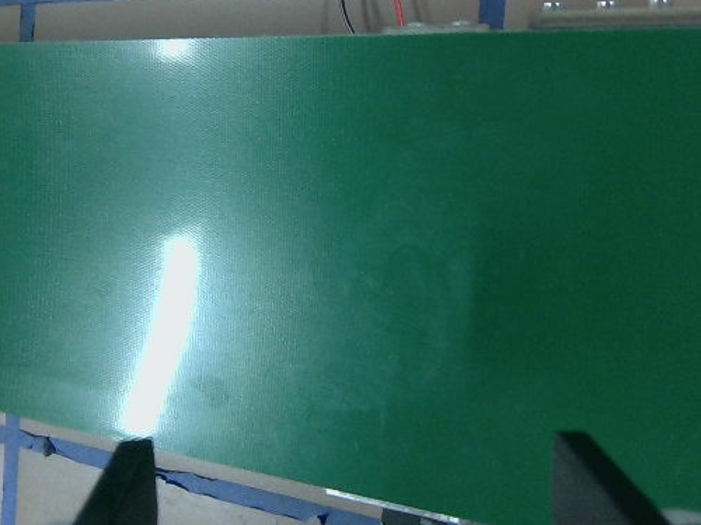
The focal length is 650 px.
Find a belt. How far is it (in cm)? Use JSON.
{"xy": [164, 326], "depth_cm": 23.5}
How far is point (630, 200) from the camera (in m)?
0.182
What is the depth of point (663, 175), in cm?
17.9
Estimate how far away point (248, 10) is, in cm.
29.4
